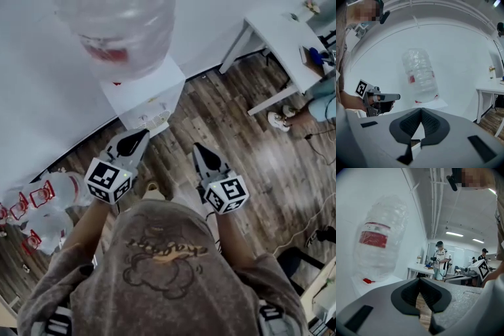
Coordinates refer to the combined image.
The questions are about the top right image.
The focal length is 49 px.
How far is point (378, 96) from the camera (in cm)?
14.2
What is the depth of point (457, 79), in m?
0.606
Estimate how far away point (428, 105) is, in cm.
38.9
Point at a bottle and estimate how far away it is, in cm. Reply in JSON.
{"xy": [418, 77], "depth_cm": 37.3}
